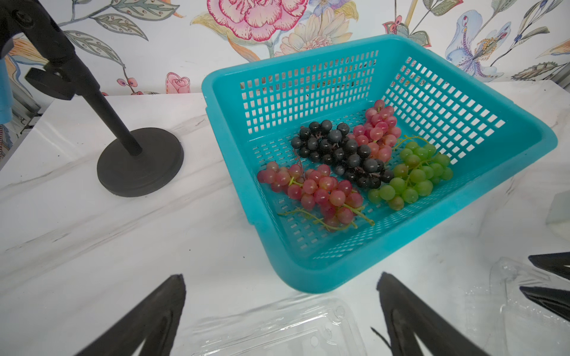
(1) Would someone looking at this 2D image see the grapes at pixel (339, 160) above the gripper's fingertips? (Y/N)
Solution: Y
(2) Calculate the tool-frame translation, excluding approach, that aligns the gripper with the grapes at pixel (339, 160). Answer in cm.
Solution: 7.9 cm right and 2.1 cm down
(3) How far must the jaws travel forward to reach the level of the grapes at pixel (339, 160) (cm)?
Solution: around 19.3 cm
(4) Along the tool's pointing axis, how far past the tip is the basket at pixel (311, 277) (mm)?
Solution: around 27 mm
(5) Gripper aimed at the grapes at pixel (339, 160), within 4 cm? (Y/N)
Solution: N
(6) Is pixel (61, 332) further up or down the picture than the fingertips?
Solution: down
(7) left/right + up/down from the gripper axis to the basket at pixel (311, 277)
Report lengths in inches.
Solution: 0.8 in right and 1.2 in down
